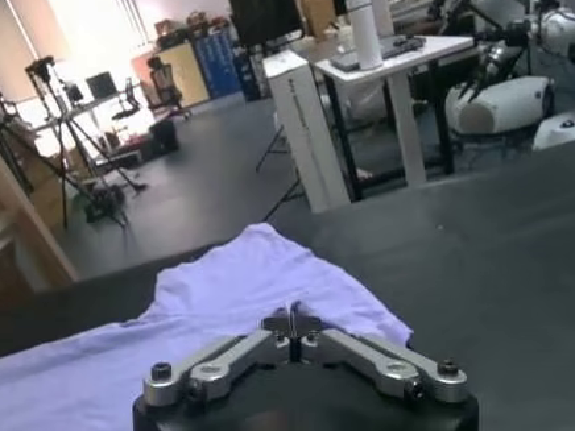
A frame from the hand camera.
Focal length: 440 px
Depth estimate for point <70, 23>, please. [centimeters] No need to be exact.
548cm or so.
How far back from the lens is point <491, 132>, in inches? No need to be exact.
Roughly 98in.
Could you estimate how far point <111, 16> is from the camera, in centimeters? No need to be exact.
I'd estimate 584cm.
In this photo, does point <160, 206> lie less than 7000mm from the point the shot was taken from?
yes
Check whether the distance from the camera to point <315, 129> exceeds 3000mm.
no
